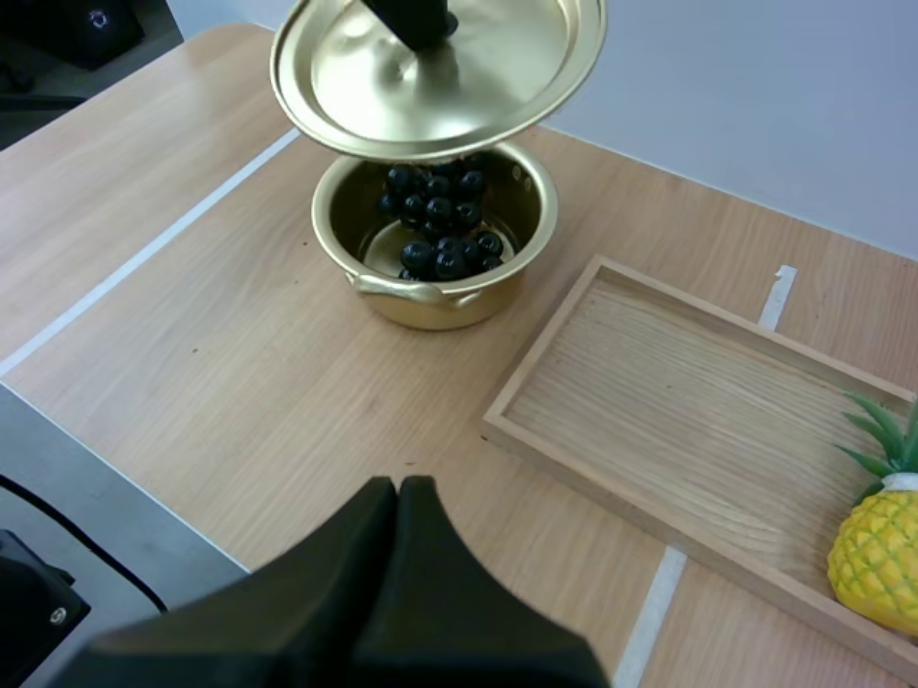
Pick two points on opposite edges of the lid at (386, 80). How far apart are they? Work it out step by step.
True size ≈ 15.5 cm
Edge pixels: (273, 80), (583, 80)
Apparent size = 583 − 273 = 310 px
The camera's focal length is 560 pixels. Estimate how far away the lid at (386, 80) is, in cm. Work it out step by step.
Depth = focal length × true size ÷ apparent size = 560 × 15.5 ÷ 310 = 28.0 cm
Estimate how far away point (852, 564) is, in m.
0.265
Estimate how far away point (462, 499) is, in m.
0.333
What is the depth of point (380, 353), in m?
0.392
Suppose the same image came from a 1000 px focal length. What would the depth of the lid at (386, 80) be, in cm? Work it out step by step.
Depth = focal length × true size ÷ apparent size = 1000 × 15.5 ÷ 310 = 50.0 cm
